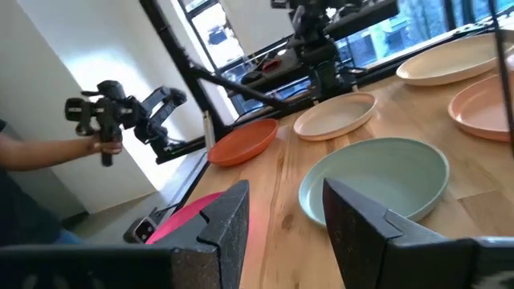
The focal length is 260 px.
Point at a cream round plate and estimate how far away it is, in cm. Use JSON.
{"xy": [341, 113], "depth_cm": 59.9}
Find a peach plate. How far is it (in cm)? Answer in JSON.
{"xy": [477, 107], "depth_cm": 39.4}
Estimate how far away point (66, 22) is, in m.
2.43
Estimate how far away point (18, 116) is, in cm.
269.9
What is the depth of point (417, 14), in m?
2.79
